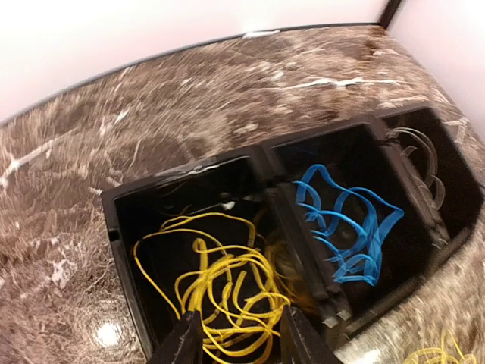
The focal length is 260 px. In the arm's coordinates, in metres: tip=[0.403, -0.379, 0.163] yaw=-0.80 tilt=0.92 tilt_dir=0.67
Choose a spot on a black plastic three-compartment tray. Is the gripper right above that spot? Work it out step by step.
Black plastic three-compartment tray: at (241, 182)
Going straight down, the gripper lands at: (224, 316)
Gap right in the image ≈ 0.013 m
Gap up in the image ≈ 0.111 m
Image right, in the arm's axes = (cos(yaw), sin(yaw)) = (cos(-0.80), sin(-0.80)) = (0.697, -0.717)
Image up, in the arm's axes = (-sin(yaw), cos(yaw)) = (0.717, 0.697)
Move = gap right · image right + gap up · image up = 0.013 · (0.697, -0.717) + 0.111 · (0.717, 0.697) = (0.089, 0.068) m
Target = tip + move = (0.403, -0.379) + (0.089, 0.068) = (0.492, -0.311) m
Distance to move = √(0.089² + 0.068²) = 0.112 m
Lined up (within 0.02 m)? 0.112 ≥ 0.02, so no
